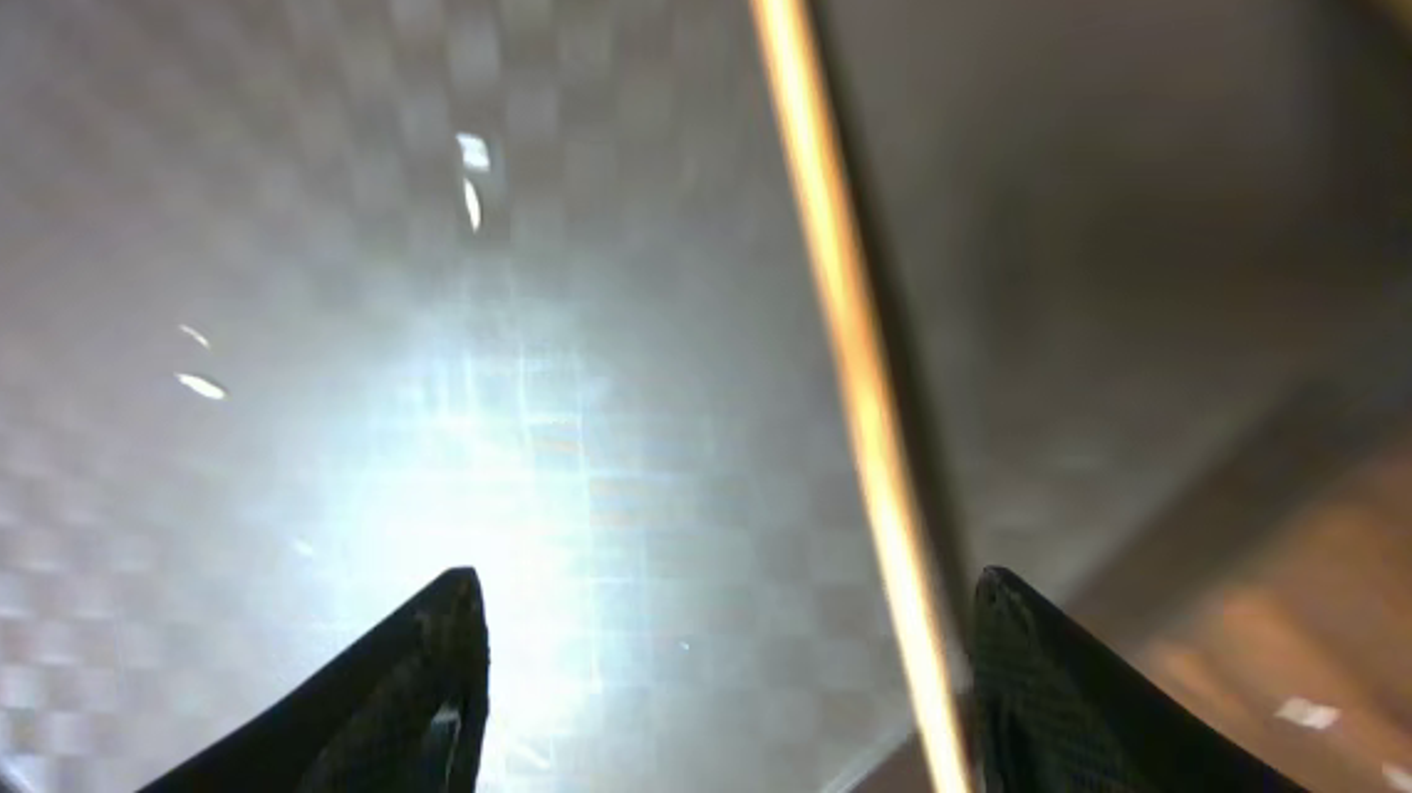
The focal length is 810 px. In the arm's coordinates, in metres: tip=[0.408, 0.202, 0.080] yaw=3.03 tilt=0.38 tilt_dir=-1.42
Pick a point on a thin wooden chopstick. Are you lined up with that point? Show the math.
Thin wooden chopstick: pixel (833, 246)
Going straight down, the gripper lands at: (782, 477)
Gap right in the image ≈ 0.011 m
Gap up in the image ≈ 0.051 m
Image right, in the arm's axes = (cos(yaw), sin(yaw)) = (cos(3.03), sin(3.03)) = (-0.994, 0.111)
Image up, in the arm's axes = (-sin(yaw), cos(yaw)) = (-0.111, -0.994)
Move = gap right × image right + gap up × image up = 0.011 × (-0.994, 0.111) + 0.051 × (-0.111, -0.994) = (-0.017, -0.049) m
Goal = tip + move = (0.408, 0.202) + (-0.017, -0.049) = (0.391, 0.153) m
Length of the move = √((-0.017)² + (-0.049)²) = 0.052 m
Lined up (within 0.02 m)? 0.052 ≥ 0.02, so no
